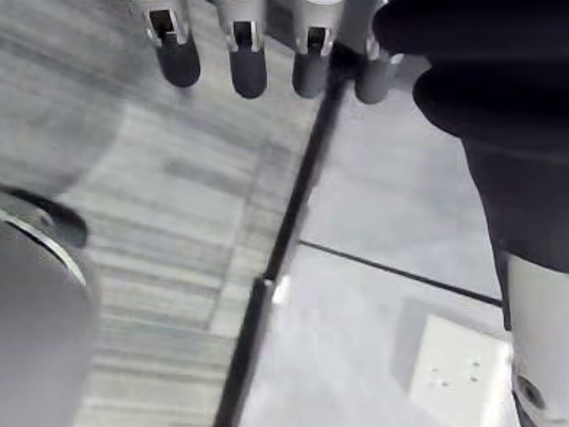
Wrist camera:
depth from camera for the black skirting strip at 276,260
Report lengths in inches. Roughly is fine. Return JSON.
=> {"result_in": 30}
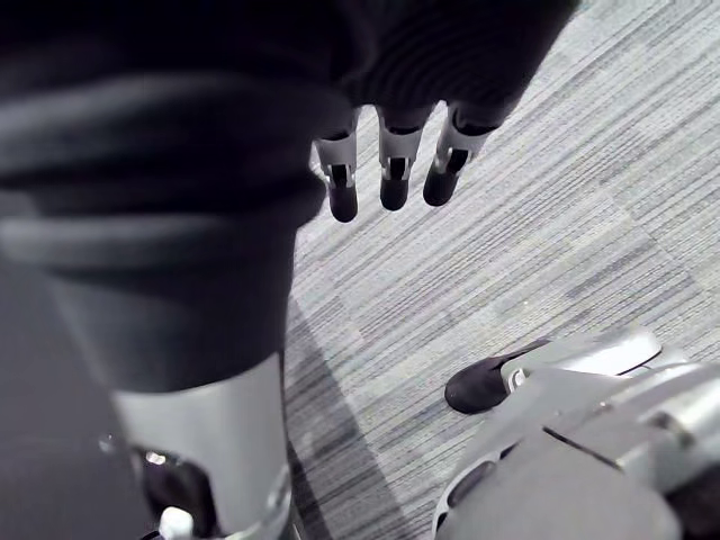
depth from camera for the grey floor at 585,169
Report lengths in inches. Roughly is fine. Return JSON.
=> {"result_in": 23}
